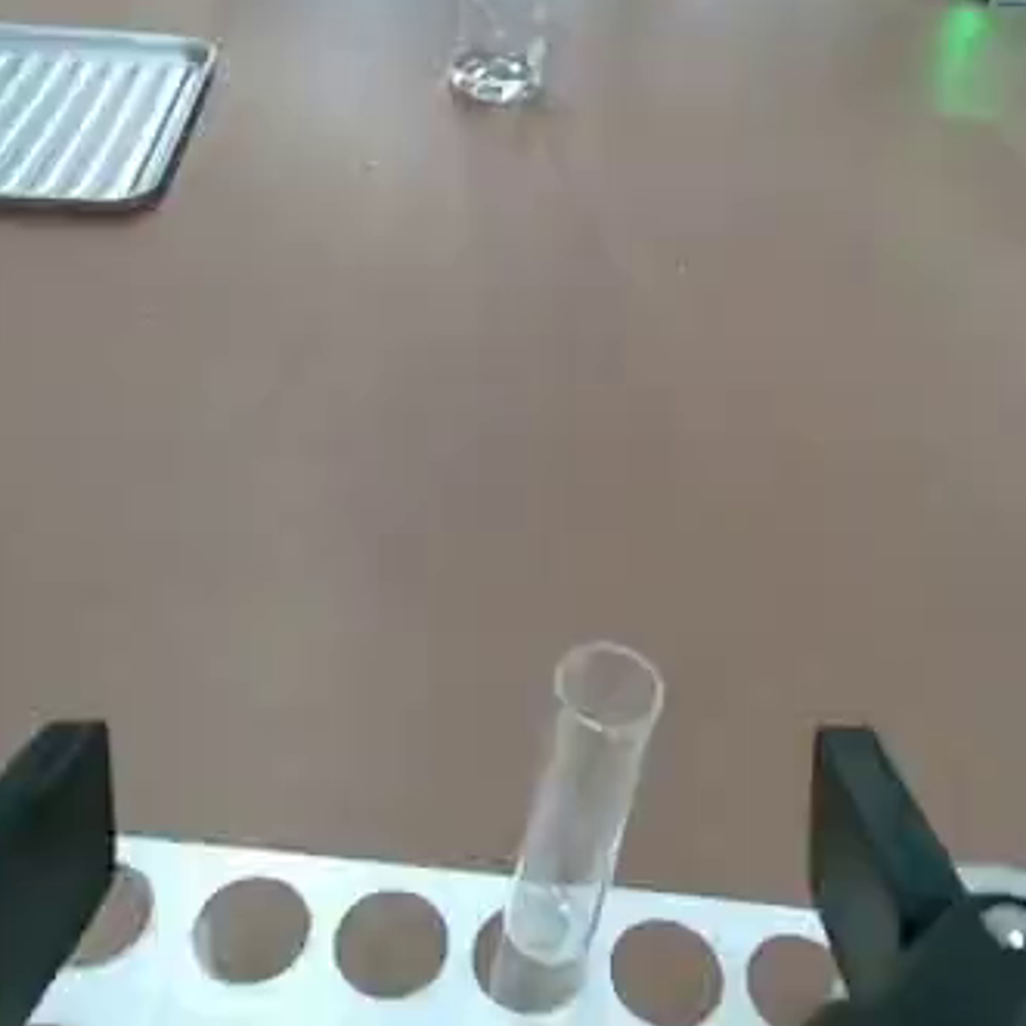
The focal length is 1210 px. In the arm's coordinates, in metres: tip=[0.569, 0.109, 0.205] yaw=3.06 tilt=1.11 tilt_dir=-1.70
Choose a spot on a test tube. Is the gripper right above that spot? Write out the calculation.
Test tube: at (578, 819)
Where the gripper would land: below the picture
Offset right in the picture ~ 0.020 m
Offset up in the picture ~ 0.028 m
Picture right, in the arm's axes = (cos(yaw), sin(yaw)) = (cos(3.06), sin(3.06)) = (-0.997, 0.082)
Picture up, in the arm's axes = (-sin(yaw), cos(yaw)) = (-0.082, -0.997)
Move = offset right * picture right + offset up * picture up = 0.020 * (-0.997, 0.082) + 0.028 * (-0.082, -0.997) = (-0.022, -0.026) m
Target = tip + move = (0.569, 0.109) + (-0.022, -0.026) = (0.547, 0.083) m
Length of the move = sqrt((-0.022)**2 + (-0.026)**2) = 0.034 m
Lined up (within 0.02 m)? 0.034 >= 0.02, so no
